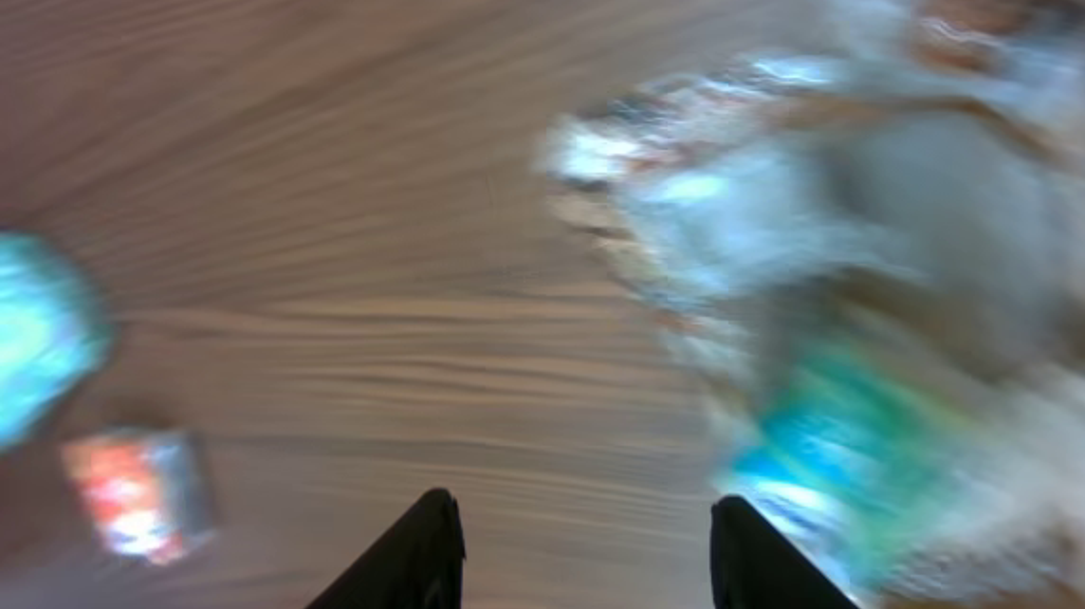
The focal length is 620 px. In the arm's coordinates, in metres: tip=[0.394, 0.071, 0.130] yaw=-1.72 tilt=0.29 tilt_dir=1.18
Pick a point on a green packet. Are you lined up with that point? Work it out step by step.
Green packet: at (57, 332)
Going straight down, the gripper lands at: (698, 293)
Error right in the picture ≈ -0.335 m
Error up in the picture ≈ -0.065 m
Picture right, in the arm's axes = (cos(yaw), sin(yaw)) = (cos(-1.72), sin(-1.72)) = (-0.149, -0.989)
Picture up, in the arm's axes = (-sin(yaw), cos(yaw)) = (0.989, -0.149)
Move = error right · picture right + error up · picture up = -0.335 · (-0.149, -0.989) + (-0.065) · (0.989, -0.149) = (-0.014, 0.341) m
New position = tip + move = (0.394, 0.071) + (-0.014, 0.341) = (0.380, 0.412) m
Distance to move = √((-0.014)² + 0.341²) = 0.341 m
Lined up (within 0.02 m)? 0.341 ≥ 0.02, so no
